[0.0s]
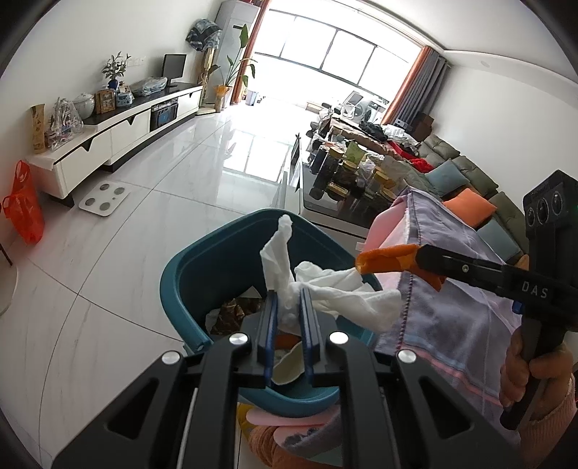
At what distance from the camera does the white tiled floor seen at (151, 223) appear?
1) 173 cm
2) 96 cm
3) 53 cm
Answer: 2
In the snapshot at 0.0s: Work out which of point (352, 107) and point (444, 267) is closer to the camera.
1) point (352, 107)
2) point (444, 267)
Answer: 2
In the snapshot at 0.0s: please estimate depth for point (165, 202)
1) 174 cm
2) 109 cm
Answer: 2
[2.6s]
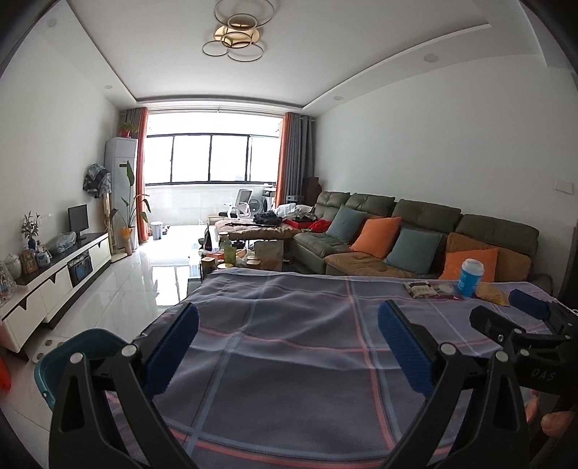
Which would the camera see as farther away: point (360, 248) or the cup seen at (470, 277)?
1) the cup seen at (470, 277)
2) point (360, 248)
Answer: 2
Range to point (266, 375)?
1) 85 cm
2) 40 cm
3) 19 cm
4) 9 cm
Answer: 3
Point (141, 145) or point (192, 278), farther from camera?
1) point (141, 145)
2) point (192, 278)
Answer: 1
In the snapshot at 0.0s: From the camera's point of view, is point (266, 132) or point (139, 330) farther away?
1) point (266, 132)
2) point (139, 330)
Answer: 1
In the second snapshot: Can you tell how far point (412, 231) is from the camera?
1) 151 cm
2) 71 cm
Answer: 1
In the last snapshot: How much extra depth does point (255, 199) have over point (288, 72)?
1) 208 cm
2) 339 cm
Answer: 1
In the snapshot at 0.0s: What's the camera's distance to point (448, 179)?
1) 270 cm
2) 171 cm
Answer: 2
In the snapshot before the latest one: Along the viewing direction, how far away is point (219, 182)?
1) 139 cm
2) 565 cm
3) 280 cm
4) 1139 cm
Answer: 1
